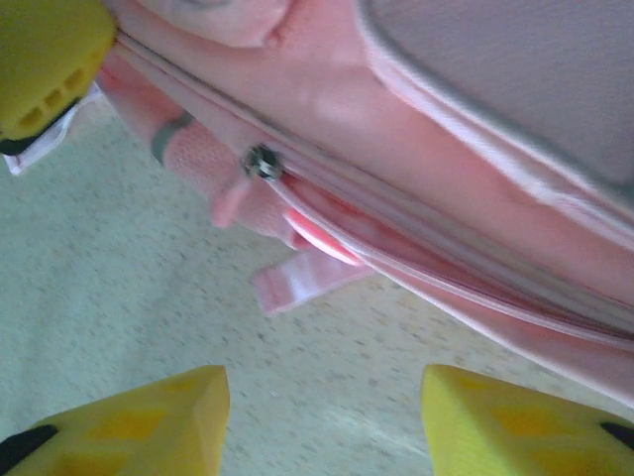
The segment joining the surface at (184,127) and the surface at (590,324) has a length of 180 mm.
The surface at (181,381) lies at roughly 82 mm from the camera.
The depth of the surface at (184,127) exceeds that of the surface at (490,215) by 78 mm.
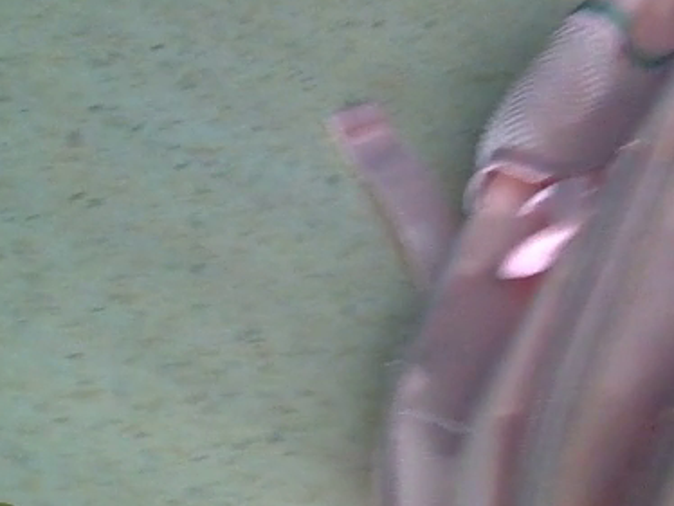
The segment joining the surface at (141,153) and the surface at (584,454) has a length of 193 mm.
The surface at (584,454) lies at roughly 188 mm from the camera.
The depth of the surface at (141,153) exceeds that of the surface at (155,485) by 47 mm.
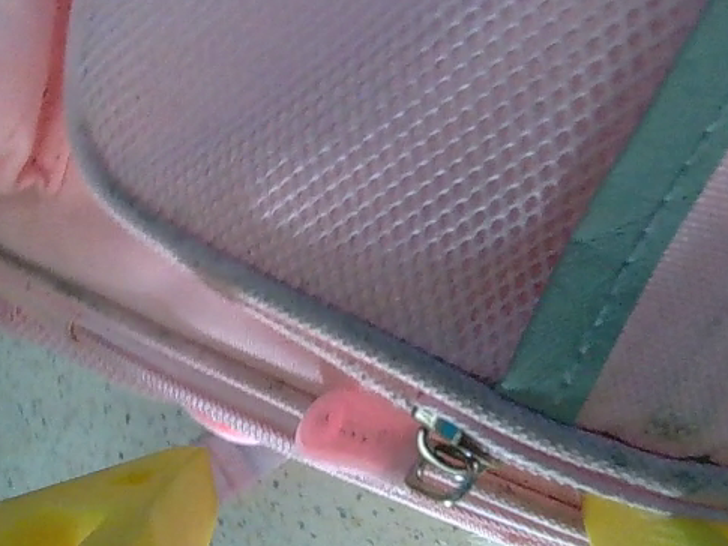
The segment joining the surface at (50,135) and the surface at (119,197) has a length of 44 mm.
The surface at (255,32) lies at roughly 88 mm from the camera.
